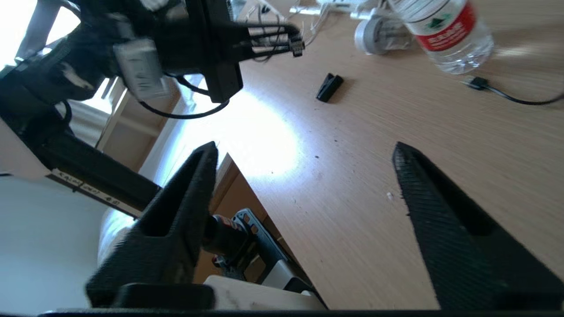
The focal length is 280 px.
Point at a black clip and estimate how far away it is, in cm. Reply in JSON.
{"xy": [333, 80], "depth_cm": 52.8}
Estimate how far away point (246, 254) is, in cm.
65.9
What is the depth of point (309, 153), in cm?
53.2
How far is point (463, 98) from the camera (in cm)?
35.6
